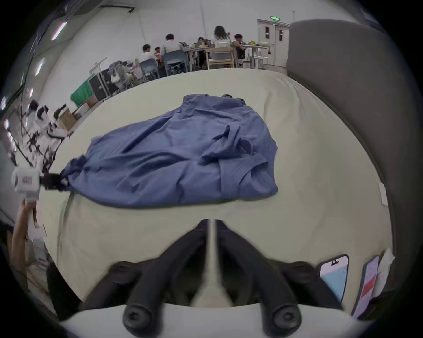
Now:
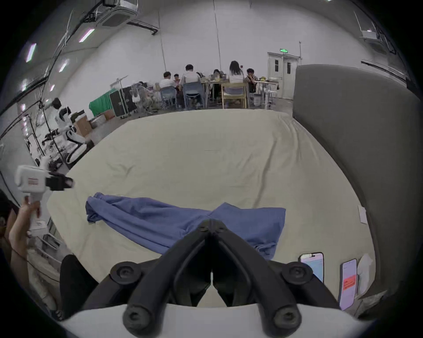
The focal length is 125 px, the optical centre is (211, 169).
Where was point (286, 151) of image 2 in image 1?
[285, 106]
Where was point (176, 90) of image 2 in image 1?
[157, 63]
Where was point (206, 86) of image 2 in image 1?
[190, 54]
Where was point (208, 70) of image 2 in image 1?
[191, 40]
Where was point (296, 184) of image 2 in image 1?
[306, 145]
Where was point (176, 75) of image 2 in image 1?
[157, 48]
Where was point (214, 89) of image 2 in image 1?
[199, 58]
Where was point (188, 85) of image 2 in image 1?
[169, 55]
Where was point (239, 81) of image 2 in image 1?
[226, 45]
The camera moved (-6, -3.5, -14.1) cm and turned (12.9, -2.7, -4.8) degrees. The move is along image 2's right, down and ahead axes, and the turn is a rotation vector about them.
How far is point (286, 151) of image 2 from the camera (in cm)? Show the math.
Match in image 1: (285, 106)
Lens distortion: too large to triangulate
Depth by eye ≈ 53.4 cm
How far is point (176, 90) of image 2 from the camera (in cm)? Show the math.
Match in image 1: (157, 63)
Lens distortion: too large to triangulate
Depth by eye ≈ 292.9 cm
